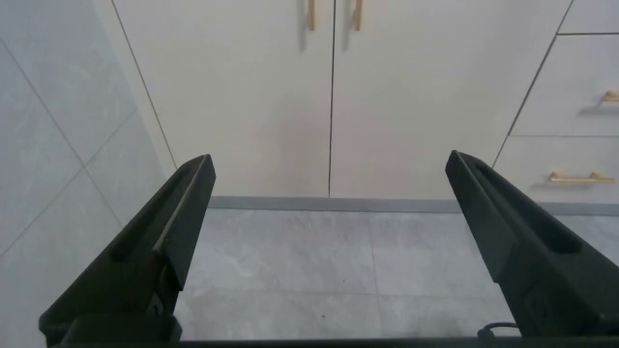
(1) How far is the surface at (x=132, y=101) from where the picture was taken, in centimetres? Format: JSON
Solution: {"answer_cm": 68.1}
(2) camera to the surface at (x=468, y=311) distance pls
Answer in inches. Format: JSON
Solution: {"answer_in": 30.8}
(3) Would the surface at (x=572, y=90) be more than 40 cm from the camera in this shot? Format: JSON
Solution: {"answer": true}
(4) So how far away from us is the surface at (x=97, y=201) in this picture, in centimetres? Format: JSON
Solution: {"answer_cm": 57.0}
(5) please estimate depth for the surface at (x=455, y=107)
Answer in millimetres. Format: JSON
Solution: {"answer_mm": 689}
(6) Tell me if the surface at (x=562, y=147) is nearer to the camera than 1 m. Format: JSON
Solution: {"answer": true}
